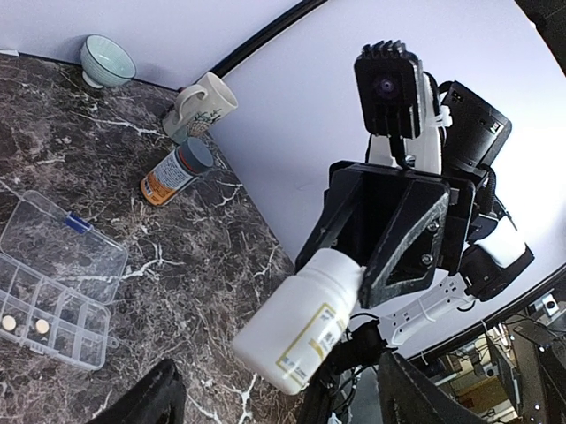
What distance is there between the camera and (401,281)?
14.5 centimetres

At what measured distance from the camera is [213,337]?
1.255ft

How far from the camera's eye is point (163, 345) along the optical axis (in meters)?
0.31

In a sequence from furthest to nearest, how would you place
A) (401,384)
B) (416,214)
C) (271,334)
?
(416,214), (271,334), (401,384)

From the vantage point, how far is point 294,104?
758 mm

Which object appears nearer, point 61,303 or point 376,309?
point 61,303

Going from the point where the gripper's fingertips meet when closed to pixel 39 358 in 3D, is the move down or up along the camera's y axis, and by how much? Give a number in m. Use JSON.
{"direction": "down", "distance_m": 0.068}

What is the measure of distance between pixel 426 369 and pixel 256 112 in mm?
903

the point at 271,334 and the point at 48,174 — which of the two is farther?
the point at 48,174

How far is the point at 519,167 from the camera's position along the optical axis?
1.978ft

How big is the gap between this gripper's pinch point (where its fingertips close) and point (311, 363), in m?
0.01

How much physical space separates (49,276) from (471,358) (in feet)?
3.42

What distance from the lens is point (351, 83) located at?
2.307 ft

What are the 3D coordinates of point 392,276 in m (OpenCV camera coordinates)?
(0.061, 0.033, 0.149)

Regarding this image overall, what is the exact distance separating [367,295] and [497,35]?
850mm

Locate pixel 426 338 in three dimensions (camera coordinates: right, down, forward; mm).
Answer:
(435, 361, 747)

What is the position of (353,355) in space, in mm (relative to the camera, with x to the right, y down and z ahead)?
(162, 295, 568)

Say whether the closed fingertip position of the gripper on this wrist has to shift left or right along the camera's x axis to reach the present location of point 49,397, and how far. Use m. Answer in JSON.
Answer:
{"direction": "left", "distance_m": 0.188}

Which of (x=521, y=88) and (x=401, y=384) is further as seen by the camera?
(x=521, y=88)

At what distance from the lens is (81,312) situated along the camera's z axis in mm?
244

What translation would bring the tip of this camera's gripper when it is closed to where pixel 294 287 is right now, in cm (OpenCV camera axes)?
(0.5, -2.5, 2.4)

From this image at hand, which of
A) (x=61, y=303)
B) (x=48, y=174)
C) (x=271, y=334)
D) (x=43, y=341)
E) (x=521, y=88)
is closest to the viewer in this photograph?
(x=271, y=334)

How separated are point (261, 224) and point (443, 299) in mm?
437

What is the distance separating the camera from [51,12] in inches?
11.70

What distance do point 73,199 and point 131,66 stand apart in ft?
0.96

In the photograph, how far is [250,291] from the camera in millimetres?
523

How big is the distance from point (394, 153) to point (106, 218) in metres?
0.33
